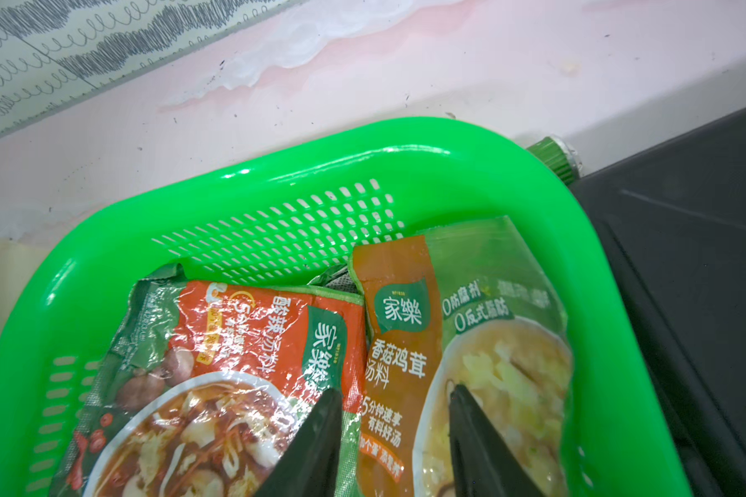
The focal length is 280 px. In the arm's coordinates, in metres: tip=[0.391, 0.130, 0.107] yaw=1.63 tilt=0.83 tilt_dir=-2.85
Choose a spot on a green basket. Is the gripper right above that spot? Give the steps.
Green basket: at (260, 222)
Spot straight below the gripper: (426, 377)
Offset right in the picture ≈ -0.074 m
Offset up in the picture ≈ 0.072 m
Picture right, in the arm's axes = (cos(yaw), sin(yaw)) = (cos(1.63), sin(1.63)) = (-0.059, 0.998)
Picture up, in the arm's axes = (-sin(yaw), cos(yaw)) = (-0.998, -0.059)
Move = offset right * picture right + offset up * picture up = -0.074 * (-0.059, 0.998) + 0.072 * (-0.998, -0.059) = (-0.067, -0.078) m
New position = tip + move = (0.391, 0.130) + (-0.067, -0.078) = (0.324, 0.052) m
Distance to move = sqrt((-0.067)^2 + (-0.078)^2) = 0.103 m
Lined up (within 0.02 m)? 0.103 >= 0.02, so no
